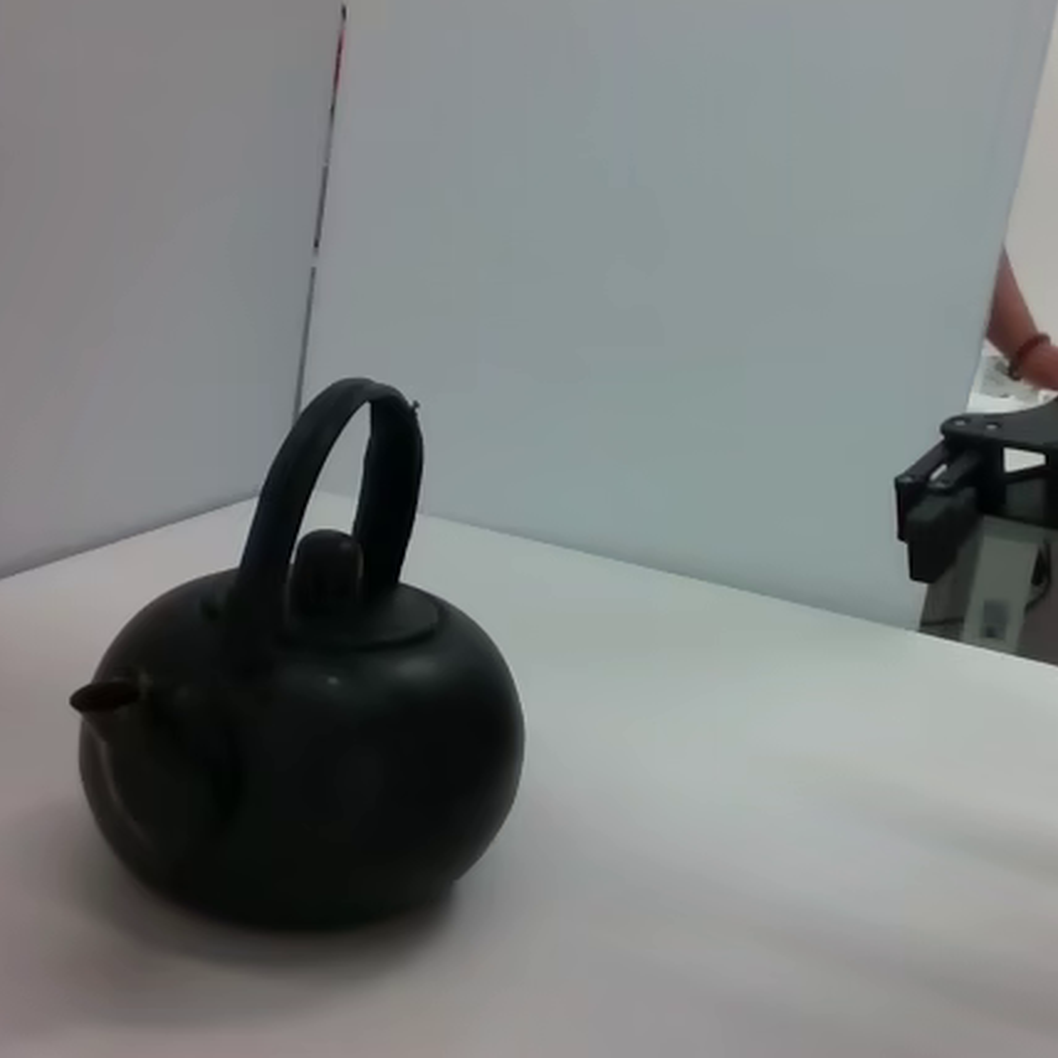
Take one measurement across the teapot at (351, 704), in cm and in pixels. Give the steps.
Physical size ≈ 11.6 cm
Edge pixels: (200, 579), (499, 826)
Apparent size = sqrt((499 - 200)^2 + (826 - 579)^2) = 388 px
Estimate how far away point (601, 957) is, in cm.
44.2
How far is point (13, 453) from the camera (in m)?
0.673
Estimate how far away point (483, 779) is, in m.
0.432
